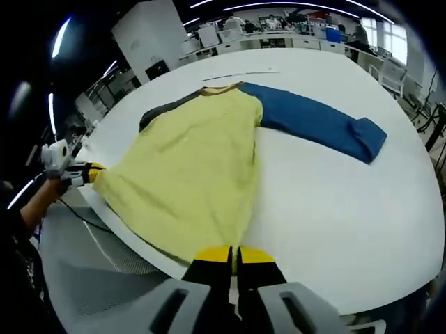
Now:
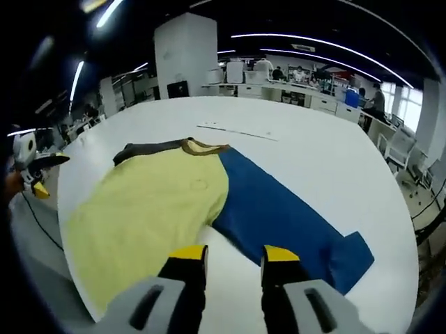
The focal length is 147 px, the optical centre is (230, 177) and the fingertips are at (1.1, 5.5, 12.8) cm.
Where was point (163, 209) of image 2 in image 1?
[210, 133]
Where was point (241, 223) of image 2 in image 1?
[284, 119]
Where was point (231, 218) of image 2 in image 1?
[274, 118]
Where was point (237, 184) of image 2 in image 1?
[266, 99]
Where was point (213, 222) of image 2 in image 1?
[261, 124]
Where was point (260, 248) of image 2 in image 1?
[307, 131]
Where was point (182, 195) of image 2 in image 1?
[223, 119]
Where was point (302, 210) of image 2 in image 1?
[321, 107]
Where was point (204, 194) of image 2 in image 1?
[242, 112]
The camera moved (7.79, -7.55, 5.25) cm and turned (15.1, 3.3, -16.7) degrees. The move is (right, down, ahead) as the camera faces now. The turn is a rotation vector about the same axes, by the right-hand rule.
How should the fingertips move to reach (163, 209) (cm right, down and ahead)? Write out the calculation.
Same point in image 1: (210, 133)
Lens distortion: too large to triangulate
Depth ~ 22.2 cm
Right of the camera ~ -11.2 cm
Down from the camera ~ 5.2 cm
From the fingertips = (right, down, depth) - fingertips = (-11.2, 5.2, 22.2) - (1.1, 5.5, 12.8) = (-12.3, -0.3, 9.4) cm
Is that point where the fingertips would close? no
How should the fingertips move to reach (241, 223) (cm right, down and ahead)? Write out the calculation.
Same point in image 1: (284, 119)
Lens distortion: too large to triangulate
Depth ~ 19.7 cm
Right of the camera ~ 1.5 cm
Down from the camera ~ 6.4 cm
From the fingertips = (right, down, depth) - fingertips = (1.5, 6.4, 19.7) - (1.1, 5.5, 12.8) = (0.4, 0.9, 6.9) cm
Is that point where the fingertips would close? no
